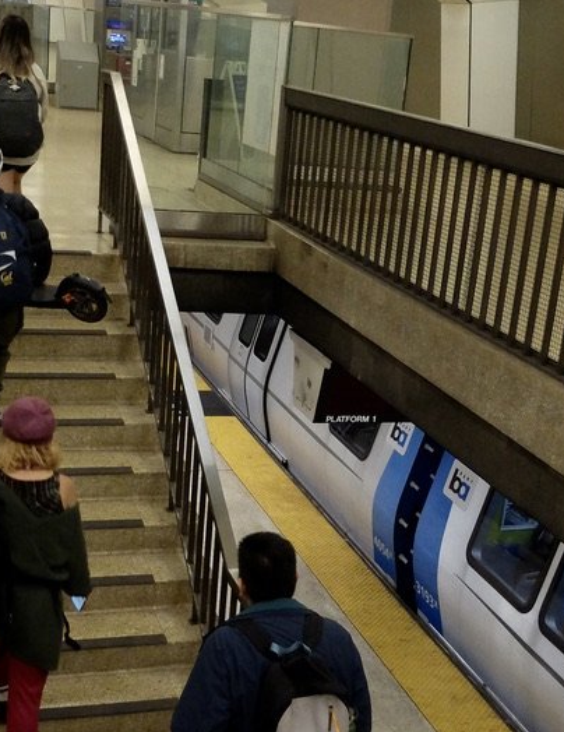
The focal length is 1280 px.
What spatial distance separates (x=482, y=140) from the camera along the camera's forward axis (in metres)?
6.37

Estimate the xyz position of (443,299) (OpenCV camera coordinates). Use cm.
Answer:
(85, -35, 676)

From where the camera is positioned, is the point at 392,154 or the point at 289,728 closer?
the point at 289,728

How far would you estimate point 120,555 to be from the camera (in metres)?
6.02

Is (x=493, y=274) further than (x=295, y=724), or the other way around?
(x=493, y=274)

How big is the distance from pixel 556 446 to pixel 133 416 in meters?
2.30

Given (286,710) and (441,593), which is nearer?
(286,710)

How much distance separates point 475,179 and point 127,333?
2.11 meters

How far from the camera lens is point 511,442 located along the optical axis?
598 cm

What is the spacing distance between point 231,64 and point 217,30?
1.24 ft

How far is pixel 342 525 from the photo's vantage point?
12.1 metres

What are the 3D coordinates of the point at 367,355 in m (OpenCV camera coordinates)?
(0.51, -0.06, 7.66)

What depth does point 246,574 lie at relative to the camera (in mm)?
3600

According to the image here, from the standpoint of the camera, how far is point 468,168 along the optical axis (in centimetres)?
684

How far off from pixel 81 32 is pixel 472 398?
8.39 meters

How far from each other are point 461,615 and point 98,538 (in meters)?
4.03

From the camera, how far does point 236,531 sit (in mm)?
11730

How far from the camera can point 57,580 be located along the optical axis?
14.3ft

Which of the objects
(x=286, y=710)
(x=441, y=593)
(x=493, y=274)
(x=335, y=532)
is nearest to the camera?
(x=286, y=710)

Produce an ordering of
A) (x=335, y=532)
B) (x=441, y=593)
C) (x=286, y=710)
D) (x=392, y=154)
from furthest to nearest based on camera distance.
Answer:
(x=335, y=532) > (x=441, y=593) > (x=392, y=154) > (x=286, y=710)

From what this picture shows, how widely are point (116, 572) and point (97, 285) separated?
1517 millimetres

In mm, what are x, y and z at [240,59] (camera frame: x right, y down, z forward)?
(-301, -2259, 9617)

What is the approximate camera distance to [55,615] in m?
4.43
